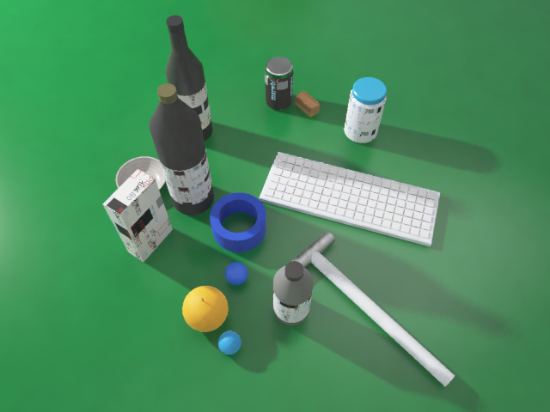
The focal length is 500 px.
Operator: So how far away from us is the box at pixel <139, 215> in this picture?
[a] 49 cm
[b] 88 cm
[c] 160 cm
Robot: [b] 88 cm
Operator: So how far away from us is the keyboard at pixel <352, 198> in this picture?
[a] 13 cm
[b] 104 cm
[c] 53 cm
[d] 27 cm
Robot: [b] 104 cm
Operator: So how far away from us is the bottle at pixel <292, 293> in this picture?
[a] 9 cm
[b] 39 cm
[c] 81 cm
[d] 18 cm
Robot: [c] 81 cm
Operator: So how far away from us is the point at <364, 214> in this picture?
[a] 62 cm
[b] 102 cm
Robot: [b] 102 cm
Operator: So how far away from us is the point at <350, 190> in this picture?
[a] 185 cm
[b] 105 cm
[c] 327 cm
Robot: [b] 105 cm
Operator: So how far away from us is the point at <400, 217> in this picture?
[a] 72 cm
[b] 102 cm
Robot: [b] 102 cm
